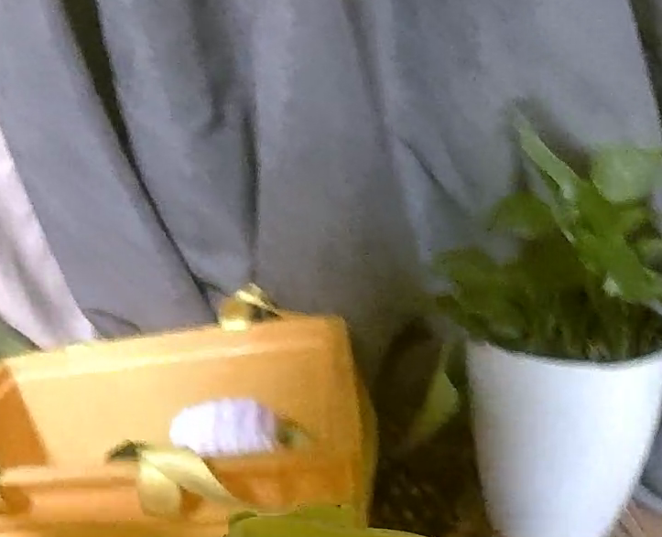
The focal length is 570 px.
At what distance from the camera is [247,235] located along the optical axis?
45.3cm

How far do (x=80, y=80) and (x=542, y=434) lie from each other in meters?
0.397

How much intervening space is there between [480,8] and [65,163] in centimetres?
32.1

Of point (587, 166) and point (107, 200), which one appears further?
point (107, 200)

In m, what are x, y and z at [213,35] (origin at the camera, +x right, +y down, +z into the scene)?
(-0.089, -0.189, 0.415)

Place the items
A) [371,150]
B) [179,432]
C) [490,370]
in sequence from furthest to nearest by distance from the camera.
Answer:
[371,150]
[179,432]
[490,370]

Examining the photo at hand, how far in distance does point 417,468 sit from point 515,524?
4.58 inches

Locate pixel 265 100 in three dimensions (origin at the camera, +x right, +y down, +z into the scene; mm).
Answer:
(-42, -115, 367)

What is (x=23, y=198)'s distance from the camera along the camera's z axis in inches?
19.53

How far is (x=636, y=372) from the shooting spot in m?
0.278

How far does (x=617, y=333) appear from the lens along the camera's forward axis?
312mm

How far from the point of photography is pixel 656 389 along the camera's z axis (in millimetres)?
293

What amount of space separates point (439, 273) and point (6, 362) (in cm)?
35.0

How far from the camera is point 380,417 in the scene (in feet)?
1.611

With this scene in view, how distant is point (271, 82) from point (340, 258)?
0.138 metres

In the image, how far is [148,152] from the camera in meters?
0.415

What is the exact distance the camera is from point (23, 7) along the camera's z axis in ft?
1.156

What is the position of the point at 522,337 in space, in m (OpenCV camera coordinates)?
(0.112, 0.037, 0.316)

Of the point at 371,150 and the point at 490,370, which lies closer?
the point at 490,370

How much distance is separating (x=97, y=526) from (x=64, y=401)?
0.183 metres

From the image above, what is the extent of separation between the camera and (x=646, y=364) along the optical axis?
0.279 metres

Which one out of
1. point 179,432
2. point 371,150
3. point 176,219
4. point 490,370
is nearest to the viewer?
point 490,370
